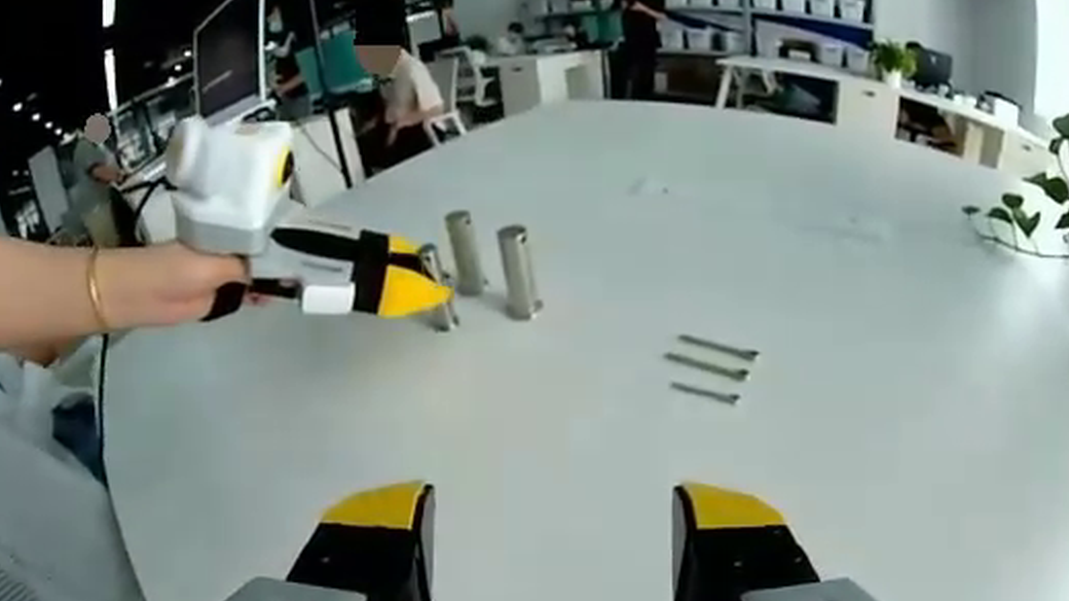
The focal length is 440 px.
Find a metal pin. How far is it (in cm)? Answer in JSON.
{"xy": [459, 225], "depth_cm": 31.3}
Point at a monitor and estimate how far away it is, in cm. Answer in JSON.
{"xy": [231, 81], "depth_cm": 59.3}
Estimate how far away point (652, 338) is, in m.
0.274
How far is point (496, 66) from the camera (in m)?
3.463
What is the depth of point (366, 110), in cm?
233.4
